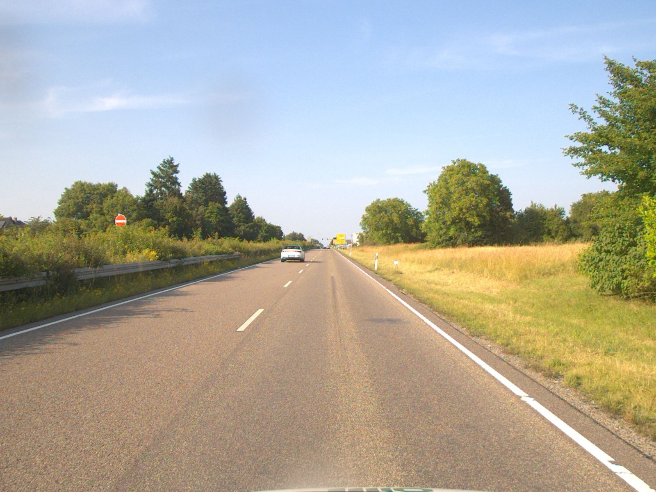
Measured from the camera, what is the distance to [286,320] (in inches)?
529

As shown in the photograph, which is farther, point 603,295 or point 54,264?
point 603,295

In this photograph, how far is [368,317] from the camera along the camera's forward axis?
14.3 meters

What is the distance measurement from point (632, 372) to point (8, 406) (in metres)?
7.21

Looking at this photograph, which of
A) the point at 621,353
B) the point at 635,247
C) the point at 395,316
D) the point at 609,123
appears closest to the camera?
the point at 621,353

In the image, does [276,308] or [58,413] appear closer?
[58,413]

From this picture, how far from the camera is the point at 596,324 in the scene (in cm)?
1401

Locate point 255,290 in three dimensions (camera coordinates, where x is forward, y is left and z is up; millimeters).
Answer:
(22061, 2396, -1404)

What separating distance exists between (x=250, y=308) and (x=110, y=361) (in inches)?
282

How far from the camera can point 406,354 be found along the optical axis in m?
9.43

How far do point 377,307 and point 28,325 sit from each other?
8.15m

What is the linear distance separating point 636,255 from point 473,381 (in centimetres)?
963

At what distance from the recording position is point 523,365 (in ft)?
29.8

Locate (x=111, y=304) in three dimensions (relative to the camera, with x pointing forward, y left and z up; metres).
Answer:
(16.81, 5.45, -1.40)

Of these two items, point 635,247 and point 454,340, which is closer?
point 454,340

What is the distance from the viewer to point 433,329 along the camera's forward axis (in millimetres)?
12229

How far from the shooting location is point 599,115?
1759 centimetres

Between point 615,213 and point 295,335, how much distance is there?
1008 cm

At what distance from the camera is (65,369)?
318 inches

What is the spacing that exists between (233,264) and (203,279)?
13.8m

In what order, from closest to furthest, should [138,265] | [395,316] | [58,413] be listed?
[58,413], [395,316], [138,265]

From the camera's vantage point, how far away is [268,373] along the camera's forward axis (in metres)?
7.94

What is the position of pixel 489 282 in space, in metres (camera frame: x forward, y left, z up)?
(26.90, -6.59, -1.42)
